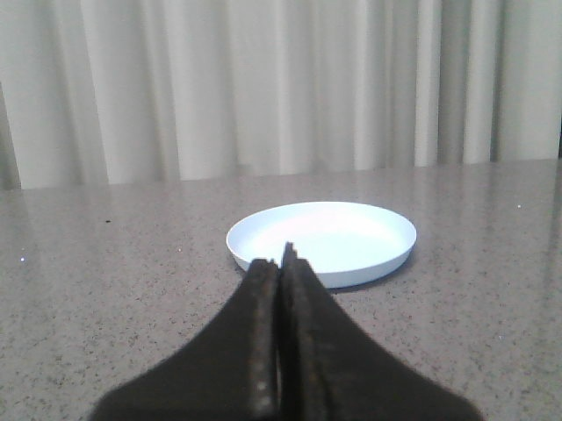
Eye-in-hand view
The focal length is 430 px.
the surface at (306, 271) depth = 11.2 cm
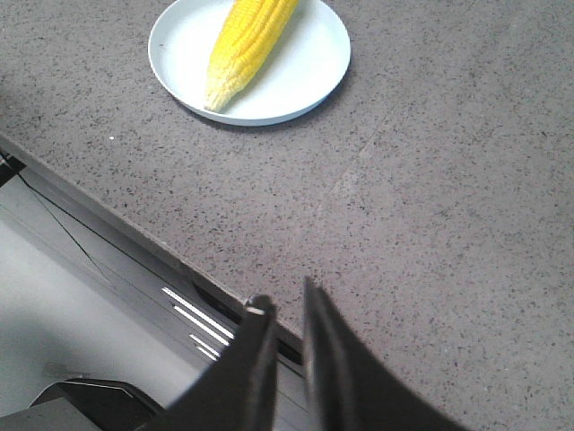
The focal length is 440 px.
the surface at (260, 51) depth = 38.3 cm
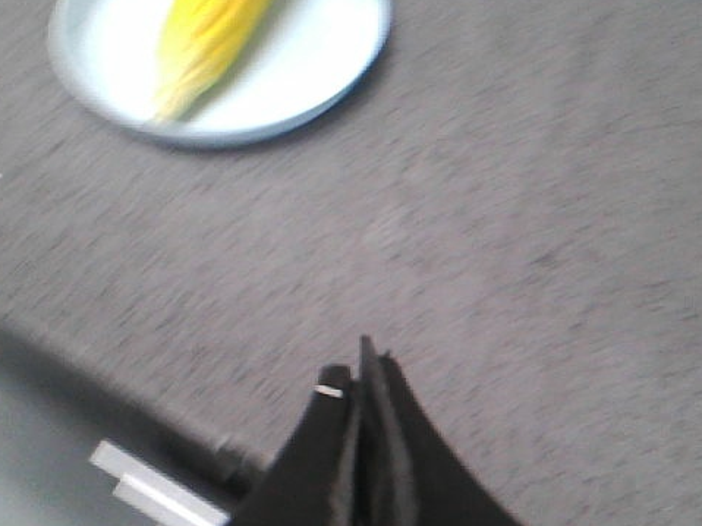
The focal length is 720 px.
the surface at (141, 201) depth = 35.7 cm
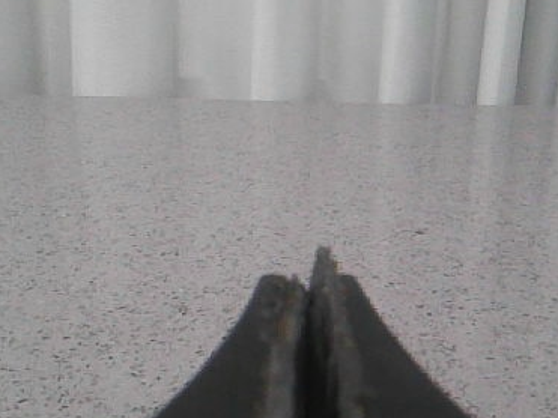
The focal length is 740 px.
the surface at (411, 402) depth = 8.1 cm
